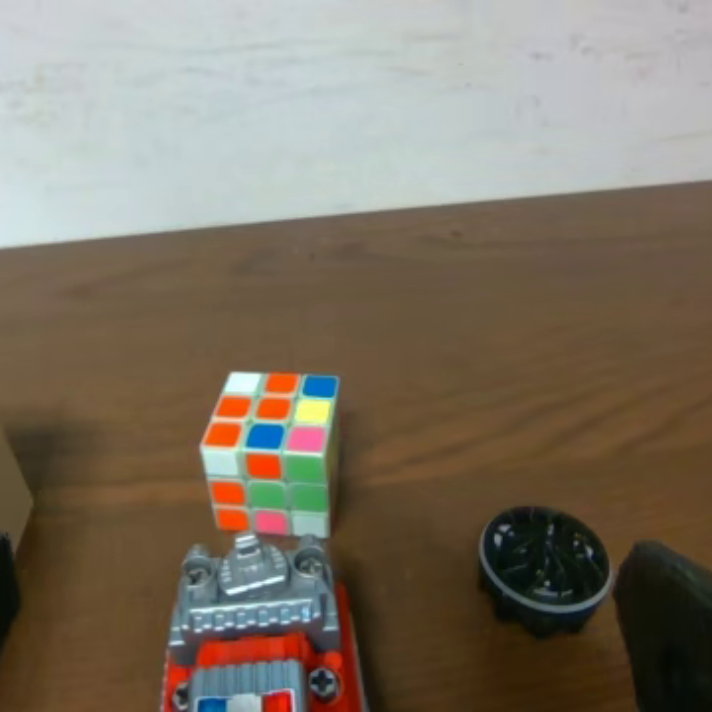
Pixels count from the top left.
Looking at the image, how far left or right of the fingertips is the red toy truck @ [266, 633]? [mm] Close to 14 millimeters to the left.
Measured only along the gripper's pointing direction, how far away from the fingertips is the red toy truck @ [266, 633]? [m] Estimated 0.07 meters.
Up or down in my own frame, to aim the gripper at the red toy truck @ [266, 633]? Move down.
